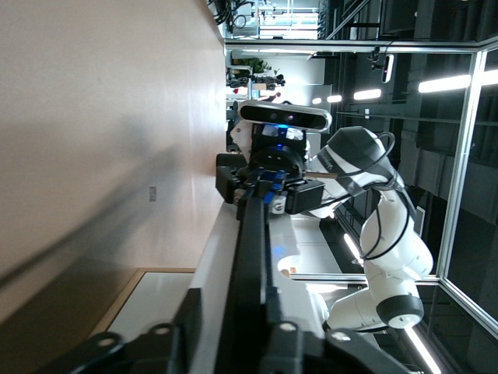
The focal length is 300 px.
<question>sideways move needed to align with the spot at (253, 249) (cm)?</question>
<answer>right 1 cm</answer>
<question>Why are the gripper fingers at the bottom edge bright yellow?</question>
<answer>They aren't yellow; they're black.</answer>
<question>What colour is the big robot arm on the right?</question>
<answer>The robot arm is mostly white with dark grey parts.</answer>
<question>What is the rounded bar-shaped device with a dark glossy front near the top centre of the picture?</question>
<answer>A camera, probably a depth camera.</answer>
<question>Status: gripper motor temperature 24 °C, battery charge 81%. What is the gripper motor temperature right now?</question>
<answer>The gripper motor temperature is 24 °C.</answer>
